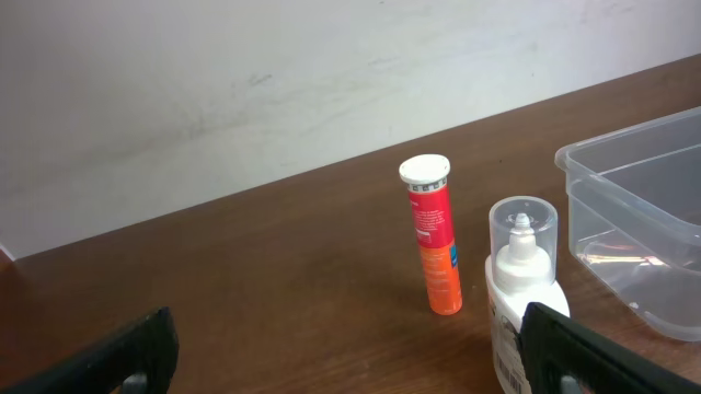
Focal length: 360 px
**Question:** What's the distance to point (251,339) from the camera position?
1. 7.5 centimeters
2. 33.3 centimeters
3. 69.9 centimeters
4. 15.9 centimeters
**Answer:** 2

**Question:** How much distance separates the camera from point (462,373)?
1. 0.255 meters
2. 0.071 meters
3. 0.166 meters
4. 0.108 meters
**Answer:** 1

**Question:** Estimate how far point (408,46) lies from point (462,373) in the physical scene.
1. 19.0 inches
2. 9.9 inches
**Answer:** 1

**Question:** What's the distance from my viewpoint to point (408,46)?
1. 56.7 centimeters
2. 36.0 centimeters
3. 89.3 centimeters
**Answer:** 1

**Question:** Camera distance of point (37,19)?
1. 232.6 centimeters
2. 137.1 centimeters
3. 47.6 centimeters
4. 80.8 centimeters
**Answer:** 3

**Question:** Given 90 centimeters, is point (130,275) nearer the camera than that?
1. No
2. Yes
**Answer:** 2

